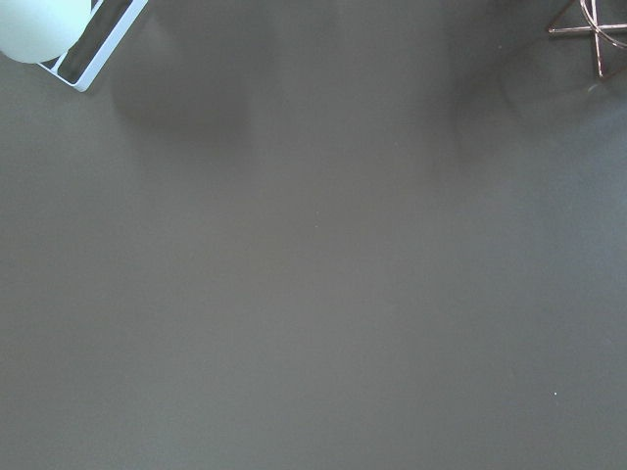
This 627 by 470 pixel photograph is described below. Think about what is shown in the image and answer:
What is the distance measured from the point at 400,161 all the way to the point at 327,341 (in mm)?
159

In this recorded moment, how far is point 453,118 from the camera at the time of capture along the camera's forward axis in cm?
37.5

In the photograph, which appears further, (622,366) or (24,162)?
(24,162)

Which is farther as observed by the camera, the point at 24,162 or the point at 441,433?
the point at 24,162

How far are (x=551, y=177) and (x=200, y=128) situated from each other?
0.291 metres

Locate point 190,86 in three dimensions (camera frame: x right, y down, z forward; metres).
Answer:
(-0.104, -0.127, 0.384)

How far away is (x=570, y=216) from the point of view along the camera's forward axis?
0.368 metres

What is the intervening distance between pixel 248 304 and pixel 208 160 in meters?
0.124

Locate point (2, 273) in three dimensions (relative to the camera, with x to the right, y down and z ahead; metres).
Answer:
(-0.262, 0.030, 0.382)

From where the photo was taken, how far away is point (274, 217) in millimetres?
376

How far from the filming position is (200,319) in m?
0.374

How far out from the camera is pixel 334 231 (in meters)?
0.374

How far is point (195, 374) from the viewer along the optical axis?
37.2 centimetres

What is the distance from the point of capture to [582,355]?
1.187 feet

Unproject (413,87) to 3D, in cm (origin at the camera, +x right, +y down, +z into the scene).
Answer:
(8.3, -12.4, 37.7)

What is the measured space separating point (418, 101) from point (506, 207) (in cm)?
11.3

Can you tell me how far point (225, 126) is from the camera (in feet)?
1.251

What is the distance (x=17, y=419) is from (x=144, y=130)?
26.3 cm

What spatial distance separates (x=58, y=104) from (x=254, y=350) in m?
0.267

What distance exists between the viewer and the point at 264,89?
38.2 centimetres
